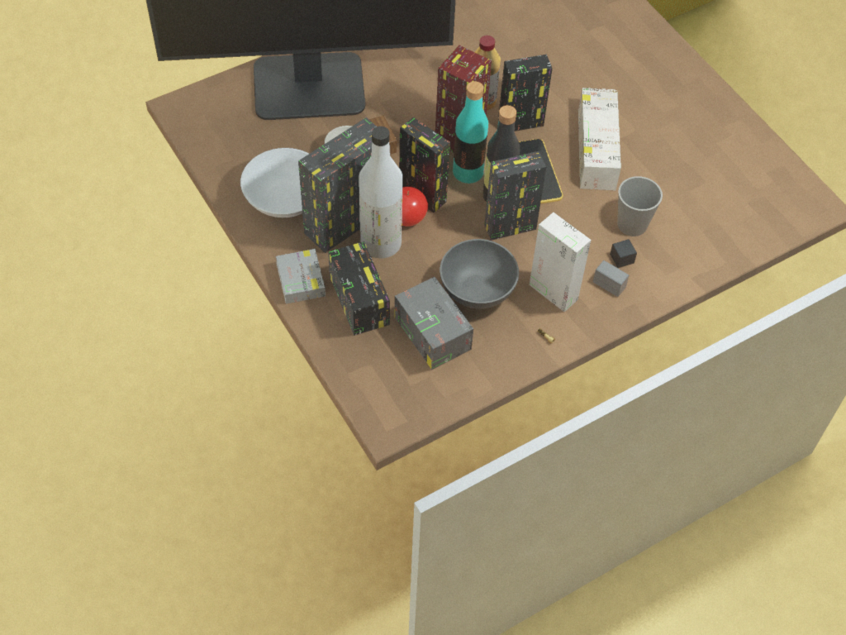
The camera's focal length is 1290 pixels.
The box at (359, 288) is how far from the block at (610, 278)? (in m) 0.45
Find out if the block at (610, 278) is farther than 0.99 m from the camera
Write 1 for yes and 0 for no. 1
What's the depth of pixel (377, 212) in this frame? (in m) 2.28
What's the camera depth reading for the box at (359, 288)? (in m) 2.26
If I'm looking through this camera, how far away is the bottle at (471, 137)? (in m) 2.39
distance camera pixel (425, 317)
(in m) 2.24
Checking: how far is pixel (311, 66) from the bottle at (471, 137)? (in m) 0.41
